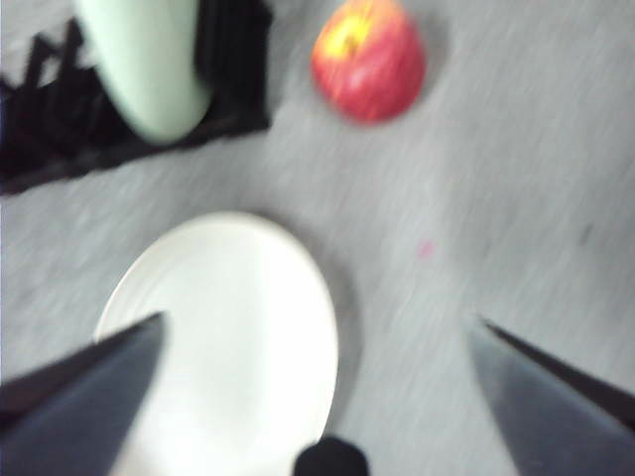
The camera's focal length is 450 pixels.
<question>So is the plate @ (239, 397) left of the fingers, or right of them?</question>
<answer>left</answer>
<question>If we only count the gripper's forward direction, how far is the apple from the fingertips in cm?</question>
<answer>17.7 centimeters</answer>
<question>Please give the horizontal and the vertical move that line up the jaws with the apple. In cm, please.</question>
<answer>2.7 centimeters to the right, 7.4 centimeters up</answer>
<question>Up or down, going by the wrist camera, to point the end effector at the plate @ (239, 397)?</question>
<answer>down</answer>
